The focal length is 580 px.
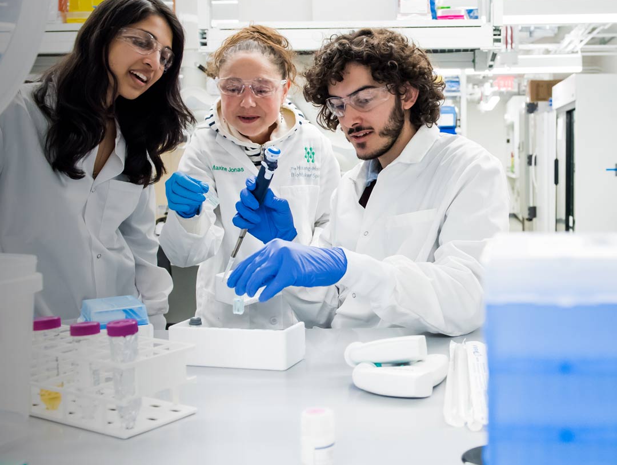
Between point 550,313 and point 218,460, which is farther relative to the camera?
point 218,460

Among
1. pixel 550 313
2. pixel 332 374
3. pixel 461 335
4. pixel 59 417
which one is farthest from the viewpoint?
pixel 461 335

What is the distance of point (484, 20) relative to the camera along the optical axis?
2385 mm

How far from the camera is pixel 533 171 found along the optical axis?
982 cm

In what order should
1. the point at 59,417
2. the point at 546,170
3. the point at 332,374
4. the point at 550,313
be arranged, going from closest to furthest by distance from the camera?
the point at 550,313 → the point at 59,417 → the point at 332,374 → the point at 546,170

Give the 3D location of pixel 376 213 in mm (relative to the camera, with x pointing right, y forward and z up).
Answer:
(211, 1813, 58)

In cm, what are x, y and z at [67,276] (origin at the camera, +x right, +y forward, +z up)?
(-71, 174, -13)

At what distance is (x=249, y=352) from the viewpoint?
1283mm

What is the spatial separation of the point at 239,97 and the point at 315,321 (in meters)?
0.85

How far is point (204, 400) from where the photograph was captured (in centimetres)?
109

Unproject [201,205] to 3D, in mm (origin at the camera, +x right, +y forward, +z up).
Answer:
(-355, 1953, 90)

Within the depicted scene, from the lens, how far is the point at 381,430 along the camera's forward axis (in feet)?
3.08

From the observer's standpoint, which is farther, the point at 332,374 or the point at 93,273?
the point at 93,273

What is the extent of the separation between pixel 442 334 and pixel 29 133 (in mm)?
1297

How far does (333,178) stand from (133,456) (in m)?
1.66

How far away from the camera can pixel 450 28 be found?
2.31 meters

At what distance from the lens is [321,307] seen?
2015 mm

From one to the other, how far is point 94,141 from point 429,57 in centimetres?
138

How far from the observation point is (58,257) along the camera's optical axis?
1730 mm

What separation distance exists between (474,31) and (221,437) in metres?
1.94

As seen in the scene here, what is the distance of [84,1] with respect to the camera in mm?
2486

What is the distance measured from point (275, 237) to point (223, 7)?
3.26 meters

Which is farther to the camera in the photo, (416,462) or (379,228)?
(379,228)
